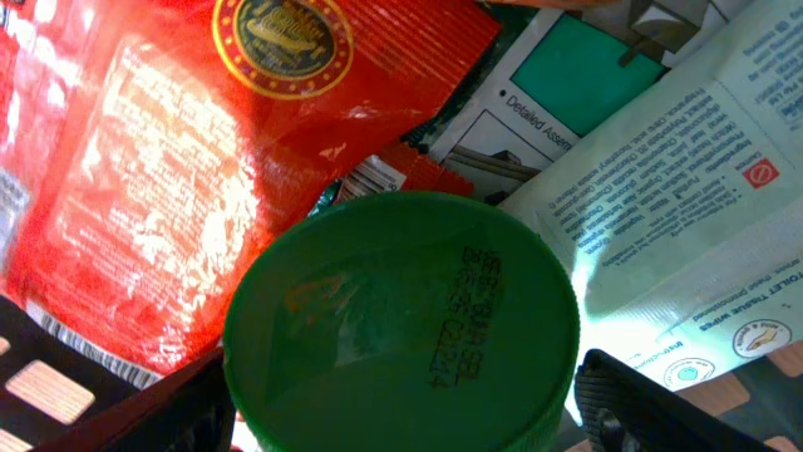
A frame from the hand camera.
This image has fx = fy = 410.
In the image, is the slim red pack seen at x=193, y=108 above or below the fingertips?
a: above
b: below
a: above
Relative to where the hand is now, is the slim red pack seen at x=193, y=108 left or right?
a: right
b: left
b: left
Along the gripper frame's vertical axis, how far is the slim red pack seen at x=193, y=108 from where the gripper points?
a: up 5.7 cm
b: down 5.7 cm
a: up 5.7 cm
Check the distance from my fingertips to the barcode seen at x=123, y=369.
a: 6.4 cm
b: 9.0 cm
b: 9.0 cm
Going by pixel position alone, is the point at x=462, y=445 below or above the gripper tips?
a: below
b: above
a: below
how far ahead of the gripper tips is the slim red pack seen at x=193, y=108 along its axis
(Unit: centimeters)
1.8 cm.
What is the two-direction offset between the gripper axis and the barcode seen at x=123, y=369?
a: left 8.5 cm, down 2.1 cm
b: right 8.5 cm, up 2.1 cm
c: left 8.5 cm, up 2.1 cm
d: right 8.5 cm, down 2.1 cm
a: left 8.5 cm, down 2.1 cm
